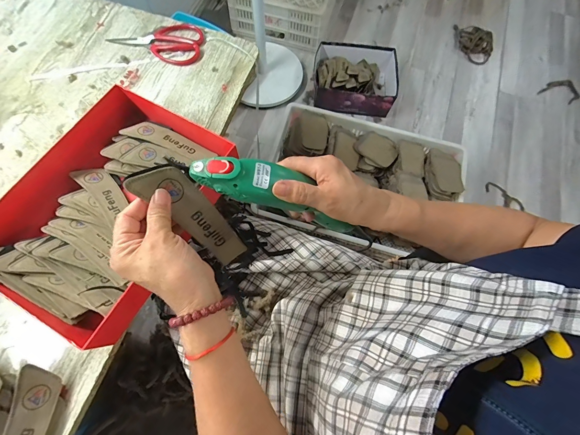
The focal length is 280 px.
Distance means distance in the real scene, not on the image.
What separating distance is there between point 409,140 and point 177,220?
0.859 meters

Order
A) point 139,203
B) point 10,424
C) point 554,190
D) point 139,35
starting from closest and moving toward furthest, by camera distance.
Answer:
point 139,203
point 10,424
point 139,35
point 554,190

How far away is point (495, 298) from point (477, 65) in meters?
1.514

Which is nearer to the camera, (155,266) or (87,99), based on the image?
(155,266)

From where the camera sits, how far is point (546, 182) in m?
1.084

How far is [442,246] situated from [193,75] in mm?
538

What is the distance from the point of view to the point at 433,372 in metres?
0.166

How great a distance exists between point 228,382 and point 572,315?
258mm

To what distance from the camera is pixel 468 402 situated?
163mm

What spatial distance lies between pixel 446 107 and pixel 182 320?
53.10 inches

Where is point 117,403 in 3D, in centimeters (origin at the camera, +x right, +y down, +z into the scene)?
(-45.7, 49.0, 73.1)

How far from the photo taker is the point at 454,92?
1.226 meters

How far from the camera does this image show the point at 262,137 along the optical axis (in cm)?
115.3

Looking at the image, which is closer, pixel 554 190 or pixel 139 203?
pixel 139 203

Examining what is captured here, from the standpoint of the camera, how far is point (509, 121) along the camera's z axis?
1.191 m

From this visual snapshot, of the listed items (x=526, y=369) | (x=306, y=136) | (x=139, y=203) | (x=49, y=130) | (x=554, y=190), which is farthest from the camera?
(x=554, y=190)

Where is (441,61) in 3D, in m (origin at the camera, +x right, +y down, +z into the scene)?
(0.713, -0.735, 1.303)

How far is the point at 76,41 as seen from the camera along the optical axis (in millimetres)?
573

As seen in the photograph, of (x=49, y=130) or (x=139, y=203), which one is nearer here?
(x=139, y=203)

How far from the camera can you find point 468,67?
129.3 centimetres

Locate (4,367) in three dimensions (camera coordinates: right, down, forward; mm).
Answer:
(-382, 200, 371)

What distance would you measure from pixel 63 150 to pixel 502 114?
152.8cm

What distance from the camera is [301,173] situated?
0.298 meters
